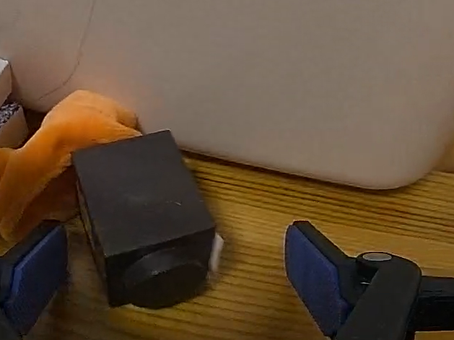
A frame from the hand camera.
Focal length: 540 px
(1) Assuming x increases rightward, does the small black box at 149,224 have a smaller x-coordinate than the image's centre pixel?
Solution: yes
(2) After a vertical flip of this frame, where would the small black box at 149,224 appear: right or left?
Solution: left
